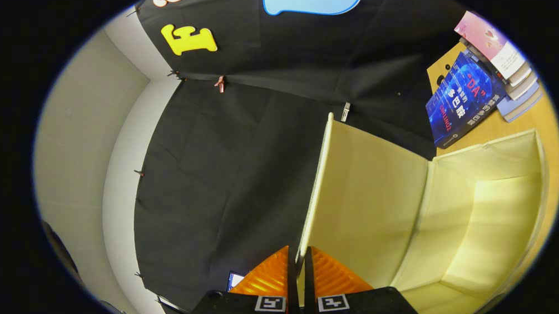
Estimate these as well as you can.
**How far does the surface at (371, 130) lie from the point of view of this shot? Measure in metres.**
about 0.786 metres

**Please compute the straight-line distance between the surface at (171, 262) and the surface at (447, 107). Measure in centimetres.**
about 147.9 centimetres

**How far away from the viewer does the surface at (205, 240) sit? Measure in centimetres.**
about 79.4 centimetres

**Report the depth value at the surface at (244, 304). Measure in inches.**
about 2.2 inches

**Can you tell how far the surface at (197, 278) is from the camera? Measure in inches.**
about 29.4 inches

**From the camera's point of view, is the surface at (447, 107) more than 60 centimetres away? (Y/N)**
N

